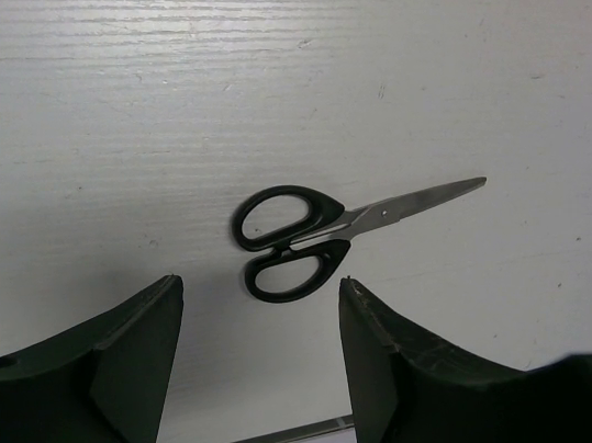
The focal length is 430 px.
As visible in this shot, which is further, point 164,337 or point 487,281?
point 487,281

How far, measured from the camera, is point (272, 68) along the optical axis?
0.696 feet

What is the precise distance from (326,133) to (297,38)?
0.158 ft

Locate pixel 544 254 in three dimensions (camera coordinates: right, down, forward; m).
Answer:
(0.171, 0.023, 0.303)

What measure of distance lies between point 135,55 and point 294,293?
5.69 inches

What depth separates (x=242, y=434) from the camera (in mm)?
258

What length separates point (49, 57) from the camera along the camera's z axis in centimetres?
18.0

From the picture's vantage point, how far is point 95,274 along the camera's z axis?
0.207 m

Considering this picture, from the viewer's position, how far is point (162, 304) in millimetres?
121

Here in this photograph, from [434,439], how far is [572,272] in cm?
31.2

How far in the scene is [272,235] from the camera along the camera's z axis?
0.229 metres

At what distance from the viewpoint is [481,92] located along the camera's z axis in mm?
254

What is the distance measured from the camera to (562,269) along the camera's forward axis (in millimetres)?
312

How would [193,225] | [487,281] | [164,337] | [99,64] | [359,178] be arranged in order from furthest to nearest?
[487,281] > [359,178] > [193,225] > [99,64] > [164,337]

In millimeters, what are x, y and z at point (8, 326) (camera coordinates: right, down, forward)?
(-140, 51, 199)

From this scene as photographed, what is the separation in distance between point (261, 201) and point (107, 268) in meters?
0.084

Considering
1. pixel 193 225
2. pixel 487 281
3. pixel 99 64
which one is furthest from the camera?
pixel 487 281

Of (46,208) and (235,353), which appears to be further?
(235,353)

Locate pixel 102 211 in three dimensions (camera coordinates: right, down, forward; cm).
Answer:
(-9.2, -0.5, 20.1)

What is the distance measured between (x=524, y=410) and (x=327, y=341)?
0.737 feet

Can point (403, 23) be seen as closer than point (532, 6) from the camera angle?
Yes

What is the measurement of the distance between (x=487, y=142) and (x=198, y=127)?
6.71 inches

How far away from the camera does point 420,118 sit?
0.805 feet
